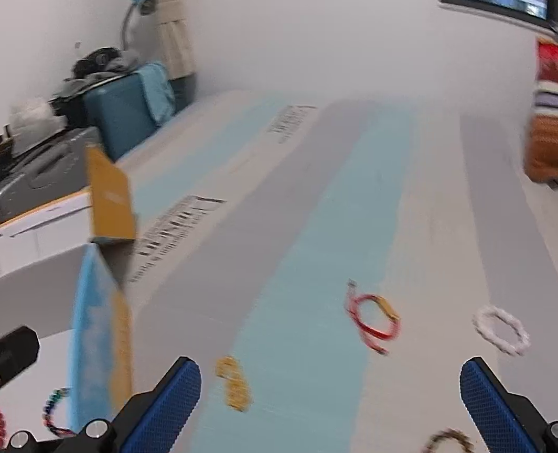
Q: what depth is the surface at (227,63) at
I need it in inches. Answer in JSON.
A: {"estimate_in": 47.7}
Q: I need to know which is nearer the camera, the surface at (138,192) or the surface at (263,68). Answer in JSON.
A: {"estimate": "surface at (138,192)"}
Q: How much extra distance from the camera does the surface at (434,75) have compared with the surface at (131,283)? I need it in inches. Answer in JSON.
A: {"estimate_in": 20.0}
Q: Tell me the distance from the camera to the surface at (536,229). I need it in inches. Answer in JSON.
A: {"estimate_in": 19.0}
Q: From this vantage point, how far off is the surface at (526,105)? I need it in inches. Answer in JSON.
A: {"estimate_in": 33.6}
